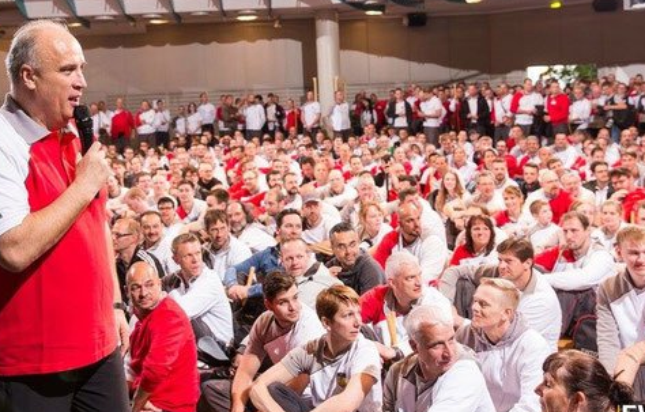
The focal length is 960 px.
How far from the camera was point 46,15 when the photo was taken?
19092 millimetres

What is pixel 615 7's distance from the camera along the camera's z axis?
67.9 feet

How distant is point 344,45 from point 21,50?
2165cm

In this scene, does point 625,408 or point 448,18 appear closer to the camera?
point 625,408

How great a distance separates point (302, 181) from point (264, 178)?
0.47 m

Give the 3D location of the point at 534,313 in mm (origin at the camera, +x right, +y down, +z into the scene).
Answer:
(1107, 562, 5054)

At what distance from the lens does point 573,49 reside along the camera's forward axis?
21.8 metres

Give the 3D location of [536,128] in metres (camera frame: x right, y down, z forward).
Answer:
(3.67, -1.33, 16.48)

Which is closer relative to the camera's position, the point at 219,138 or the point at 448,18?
the point at 219,138

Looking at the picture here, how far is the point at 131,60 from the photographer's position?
23.1m

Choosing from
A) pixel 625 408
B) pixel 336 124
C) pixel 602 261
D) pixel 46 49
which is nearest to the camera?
pixel 46 49

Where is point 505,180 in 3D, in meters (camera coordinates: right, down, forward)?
(1.89, -0.27, 9.93)

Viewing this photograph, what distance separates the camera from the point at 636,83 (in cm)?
1522

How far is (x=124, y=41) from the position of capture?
75.6ft

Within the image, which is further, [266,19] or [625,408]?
[266,19]

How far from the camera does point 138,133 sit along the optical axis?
20148mm

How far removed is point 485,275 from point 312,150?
353 inches

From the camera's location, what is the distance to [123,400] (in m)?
2.27

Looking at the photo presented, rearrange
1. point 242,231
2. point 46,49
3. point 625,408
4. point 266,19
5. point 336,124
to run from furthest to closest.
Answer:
point 266,19, point 336,124, point 242,231, point 625,408, point 46,49

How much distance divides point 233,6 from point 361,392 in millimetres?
15619

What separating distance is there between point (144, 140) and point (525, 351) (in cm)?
1648

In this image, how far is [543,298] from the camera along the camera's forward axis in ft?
16.7

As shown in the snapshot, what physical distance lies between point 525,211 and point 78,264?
262 inches
